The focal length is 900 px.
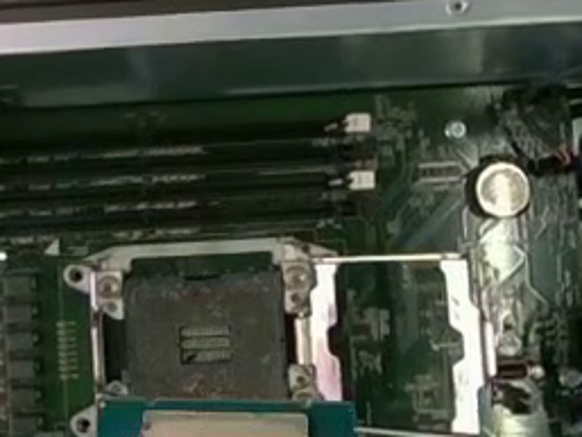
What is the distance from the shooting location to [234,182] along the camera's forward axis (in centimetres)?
33.7

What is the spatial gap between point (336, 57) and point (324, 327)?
0.102m

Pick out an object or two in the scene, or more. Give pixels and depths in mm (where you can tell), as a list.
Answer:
- motherboard [431,168]: 348 mm
- cpu cover [476,338]

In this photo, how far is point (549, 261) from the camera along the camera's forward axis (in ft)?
1.156

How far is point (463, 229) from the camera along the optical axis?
1.144ft

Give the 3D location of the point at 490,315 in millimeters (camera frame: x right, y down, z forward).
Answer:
(73, 36, 349)

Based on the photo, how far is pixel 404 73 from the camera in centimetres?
32.4

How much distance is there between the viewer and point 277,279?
0.336 meters

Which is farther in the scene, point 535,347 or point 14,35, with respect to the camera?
point 535,347

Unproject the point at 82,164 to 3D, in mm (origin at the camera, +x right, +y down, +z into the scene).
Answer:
(-78, -20, 331)

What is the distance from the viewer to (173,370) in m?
0.333

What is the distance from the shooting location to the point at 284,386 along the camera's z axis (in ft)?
1.103

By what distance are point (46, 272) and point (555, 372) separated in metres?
0.193

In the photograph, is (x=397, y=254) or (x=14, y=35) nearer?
(x=14, y=35)

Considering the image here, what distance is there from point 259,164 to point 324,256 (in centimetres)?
4.2

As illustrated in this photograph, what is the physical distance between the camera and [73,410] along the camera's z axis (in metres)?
0.331

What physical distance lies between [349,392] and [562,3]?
0.185 metres
